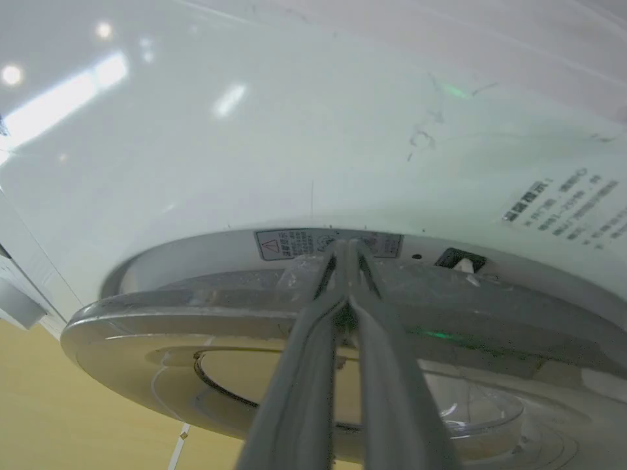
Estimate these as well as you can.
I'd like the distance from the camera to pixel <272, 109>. About 9.9 centimeters
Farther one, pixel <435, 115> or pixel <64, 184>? Pixel <64, 184>
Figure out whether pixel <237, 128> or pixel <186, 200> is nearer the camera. Pixel <237, 128>
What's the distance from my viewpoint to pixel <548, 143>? About 9.0 centimeters
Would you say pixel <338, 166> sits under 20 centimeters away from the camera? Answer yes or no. Yes
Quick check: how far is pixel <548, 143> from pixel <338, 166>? About 6.5 centimeters
